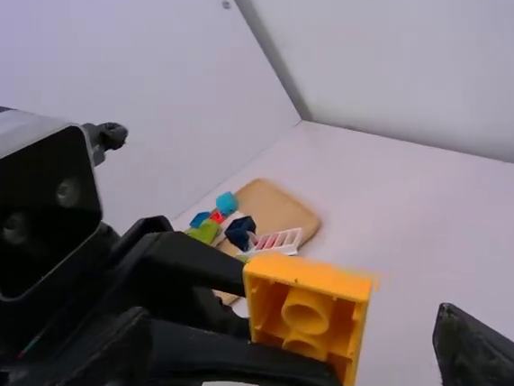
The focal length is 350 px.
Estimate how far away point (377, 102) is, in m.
0.608
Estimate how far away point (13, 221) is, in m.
0.097
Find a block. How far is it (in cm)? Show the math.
Pixel: (307, 304)
Opposite edges: (250, 319), (361, 340)
Apparent size = √((361 - 250)² + (340 - 319)²) = 113 px
Actual size ≈ 3.1 cm
Depth = focal length · actual size / apparent size = 350 · 3.1 / 113 = 9.6 cm
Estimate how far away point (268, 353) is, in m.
0.103
